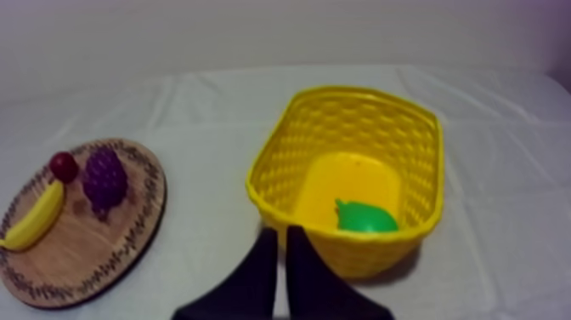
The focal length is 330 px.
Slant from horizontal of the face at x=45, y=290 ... 10°
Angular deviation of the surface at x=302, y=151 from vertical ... 14°
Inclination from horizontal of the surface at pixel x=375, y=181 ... 1°
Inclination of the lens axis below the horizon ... 44°
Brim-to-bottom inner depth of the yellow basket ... 11 centimeters
